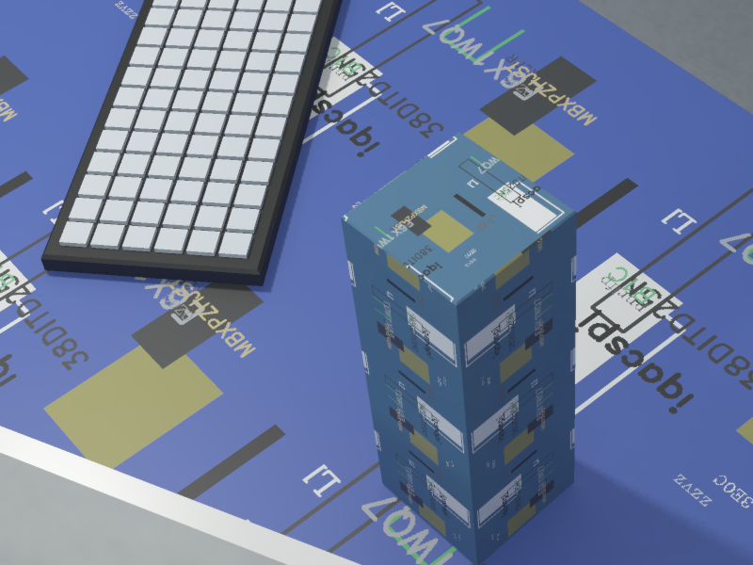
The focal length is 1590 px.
nearest pick (the keyboard at <196, 142>, the spot at pixel <145, 463>):
the spot at pixel <145, 463>
the spot at pixel <495, 396> depth:
26.9 inches
the box at <468, 341> z distance from camera:
25.2 inches
depth order the spot at pixel <575, 129> vs the spot at pixel <528, 281> - farther:
the spot at pixel <575, 129>
the spot at pixel <671, 45> z distance from camera:
78.4 inches
camera-to-spot at pixel <147, 2> distance:
41.3 inches
lens-to-spot at pixel <218, 533> distance:
25.8 inches
real distance the box at <468, 341> to the keyboard at <196, 142>:
14.3 inches
